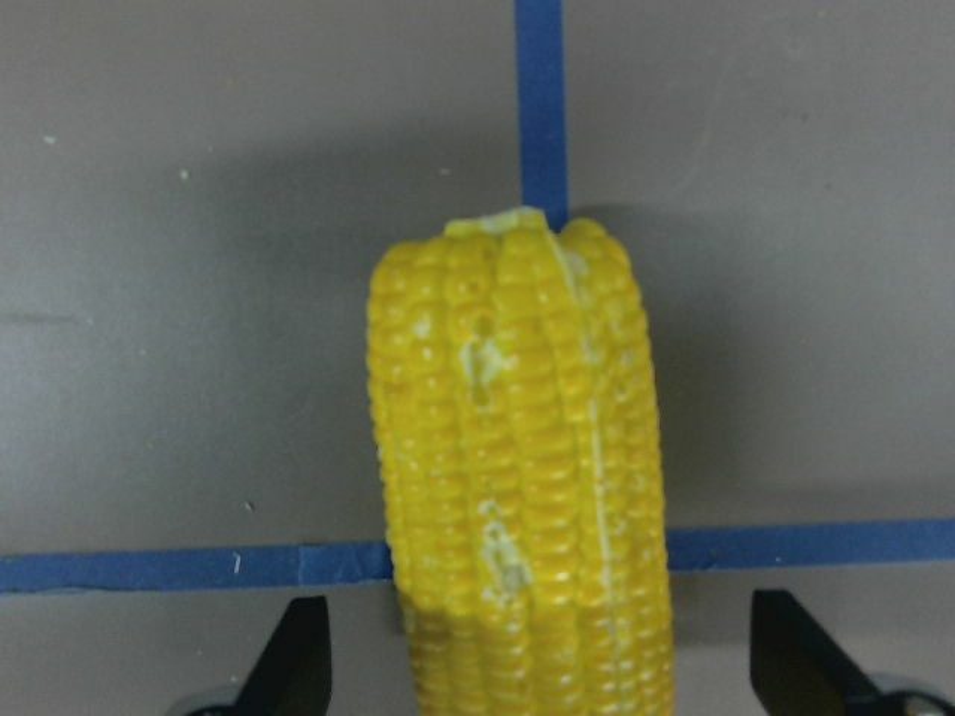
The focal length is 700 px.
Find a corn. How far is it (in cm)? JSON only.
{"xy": [512, 369], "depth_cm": 10.4}
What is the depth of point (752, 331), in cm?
15.6
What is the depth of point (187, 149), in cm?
15.4
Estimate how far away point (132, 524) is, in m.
0.162
